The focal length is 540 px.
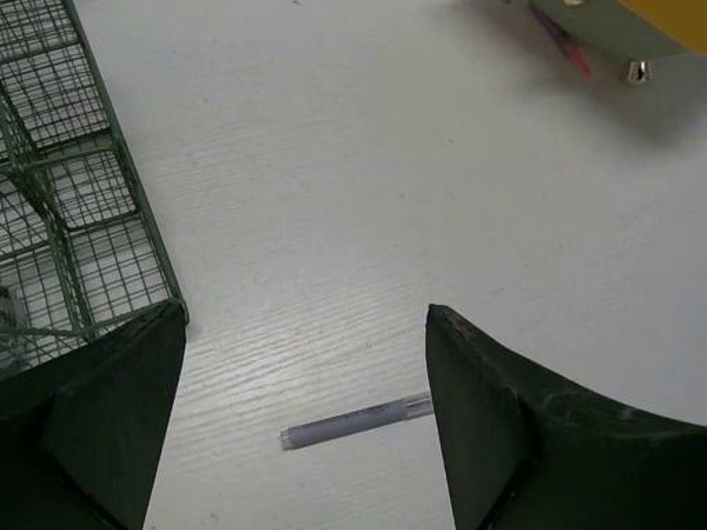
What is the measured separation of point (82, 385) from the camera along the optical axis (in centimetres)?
8.6

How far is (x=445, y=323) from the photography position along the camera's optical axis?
0.13 m

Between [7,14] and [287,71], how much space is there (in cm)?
25.2

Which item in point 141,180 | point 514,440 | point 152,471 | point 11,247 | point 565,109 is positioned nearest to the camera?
point 514,440

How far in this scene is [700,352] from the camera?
398 millimetres

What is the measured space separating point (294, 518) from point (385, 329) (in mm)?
132

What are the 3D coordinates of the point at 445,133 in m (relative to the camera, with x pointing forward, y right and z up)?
(0.452, 0.076, 0.109)

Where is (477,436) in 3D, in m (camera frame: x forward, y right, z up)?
(0.099, 0.022, -0.031)

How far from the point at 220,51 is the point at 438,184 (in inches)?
8.69

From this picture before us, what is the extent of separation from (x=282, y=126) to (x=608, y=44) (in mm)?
284

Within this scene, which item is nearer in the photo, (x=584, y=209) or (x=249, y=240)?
(x=249, y=240)

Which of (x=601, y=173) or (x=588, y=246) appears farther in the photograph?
(x=601, y=173)

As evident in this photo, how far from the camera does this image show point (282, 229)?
1.304ft

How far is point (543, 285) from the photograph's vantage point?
15.95 inches

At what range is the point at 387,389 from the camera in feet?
1.18

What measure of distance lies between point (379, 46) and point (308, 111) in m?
0.10

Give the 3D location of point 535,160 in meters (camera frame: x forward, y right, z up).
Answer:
(0.451, 0.149, 0.086)

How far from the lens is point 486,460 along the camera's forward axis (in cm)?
9.4

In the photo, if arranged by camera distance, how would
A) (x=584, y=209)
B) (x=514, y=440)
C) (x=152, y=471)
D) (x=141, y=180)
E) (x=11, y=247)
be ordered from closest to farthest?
(x=514, y=440) < (x=152, y=471) < (x=11, y=247) < (x=141, y=180) < (x=584, y=209)

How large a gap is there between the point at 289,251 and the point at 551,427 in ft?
1.09

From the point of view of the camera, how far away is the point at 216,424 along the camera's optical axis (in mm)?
338

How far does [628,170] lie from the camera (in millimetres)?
458
